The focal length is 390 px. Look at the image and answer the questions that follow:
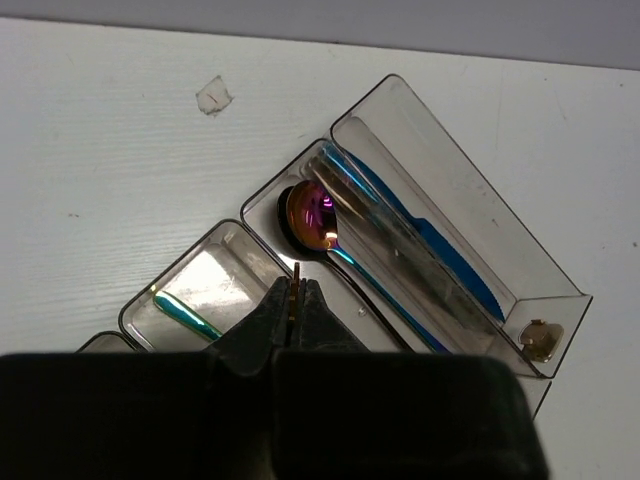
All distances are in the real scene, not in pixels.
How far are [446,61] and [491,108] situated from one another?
0.065 metres

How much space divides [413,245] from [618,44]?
35.5 centimetres

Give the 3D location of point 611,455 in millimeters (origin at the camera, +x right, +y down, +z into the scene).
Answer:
(278, 197, 362)

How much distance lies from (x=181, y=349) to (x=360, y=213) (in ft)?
0.525

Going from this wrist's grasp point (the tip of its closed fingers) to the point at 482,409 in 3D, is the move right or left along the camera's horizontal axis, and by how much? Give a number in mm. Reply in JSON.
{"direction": "right", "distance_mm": 19}

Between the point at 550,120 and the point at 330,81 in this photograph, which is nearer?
the point at 330,81

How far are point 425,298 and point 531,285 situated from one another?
0.124 meters

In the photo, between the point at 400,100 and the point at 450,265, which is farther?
the point at 450,265

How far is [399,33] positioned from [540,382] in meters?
0.296

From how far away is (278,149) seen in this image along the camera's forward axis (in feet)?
0.958

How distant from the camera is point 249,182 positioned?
0.279m

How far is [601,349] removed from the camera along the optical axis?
15.10 inches

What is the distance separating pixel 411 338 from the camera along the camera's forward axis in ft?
0.995

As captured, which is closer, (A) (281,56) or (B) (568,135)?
(A) (281,56)

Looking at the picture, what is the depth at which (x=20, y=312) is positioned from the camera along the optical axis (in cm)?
21.6

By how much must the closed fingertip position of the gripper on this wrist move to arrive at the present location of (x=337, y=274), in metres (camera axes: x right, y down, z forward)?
(0.024, 0.006, 0.141)

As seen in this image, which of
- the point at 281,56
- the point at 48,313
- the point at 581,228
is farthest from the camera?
the point at 581,228

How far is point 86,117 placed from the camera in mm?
246

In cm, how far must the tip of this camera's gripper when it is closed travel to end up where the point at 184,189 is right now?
14.7

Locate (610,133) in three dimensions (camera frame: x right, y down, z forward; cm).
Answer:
(34.9, -12.9, 45.5)

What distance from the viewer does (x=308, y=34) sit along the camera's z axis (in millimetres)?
313

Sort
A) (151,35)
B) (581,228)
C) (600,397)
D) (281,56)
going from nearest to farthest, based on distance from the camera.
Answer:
(151,35) → (281,56) → (600,397) → (581,228)

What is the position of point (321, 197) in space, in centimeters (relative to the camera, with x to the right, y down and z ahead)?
(0.6, -3.1, 26.0)

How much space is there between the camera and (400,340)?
29.4 cm

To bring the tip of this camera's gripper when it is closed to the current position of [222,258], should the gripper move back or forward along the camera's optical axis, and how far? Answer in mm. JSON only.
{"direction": "forward", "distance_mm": 113}

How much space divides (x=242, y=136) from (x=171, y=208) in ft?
0.241

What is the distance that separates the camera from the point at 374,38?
0.334 metres
